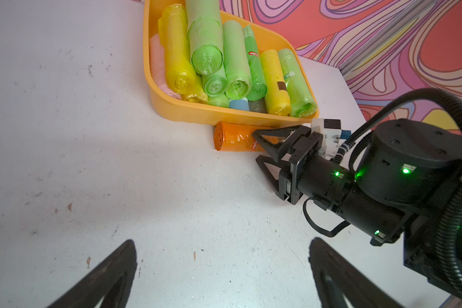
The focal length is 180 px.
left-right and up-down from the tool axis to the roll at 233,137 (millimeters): right by 22 / down by 26
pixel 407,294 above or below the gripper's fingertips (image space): below
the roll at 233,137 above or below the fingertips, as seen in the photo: above
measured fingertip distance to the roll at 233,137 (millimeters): 210
